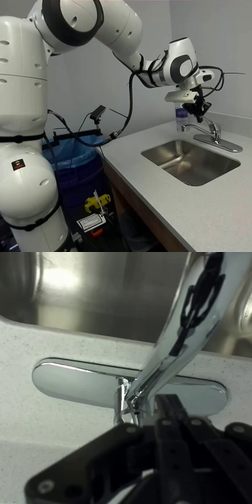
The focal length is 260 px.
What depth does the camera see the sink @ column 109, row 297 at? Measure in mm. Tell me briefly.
419mm or so.
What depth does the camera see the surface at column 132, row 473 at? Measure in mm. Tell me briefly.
123mm or so.
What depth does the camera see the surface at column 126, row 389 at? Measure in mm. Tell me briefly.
311mm or so.
